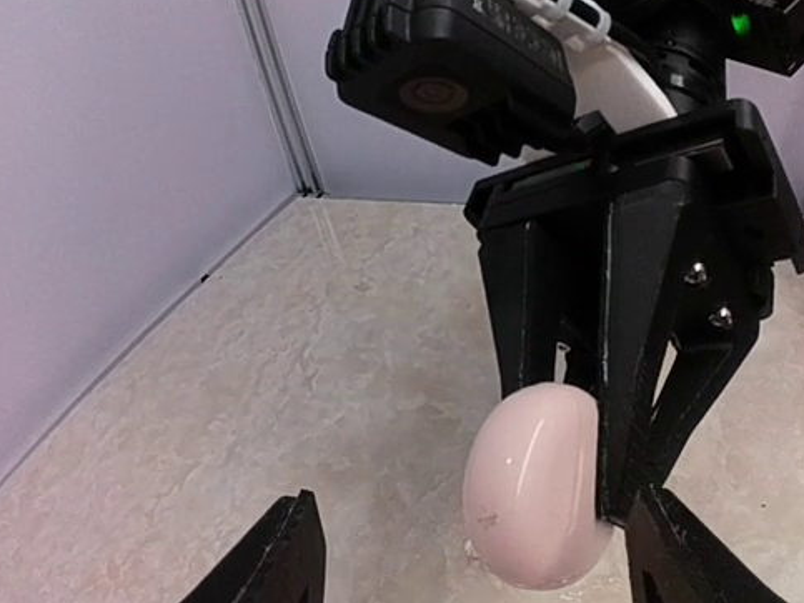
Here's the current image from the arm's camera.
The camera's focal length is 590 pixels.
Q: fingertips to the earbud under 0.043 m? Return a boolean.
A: True
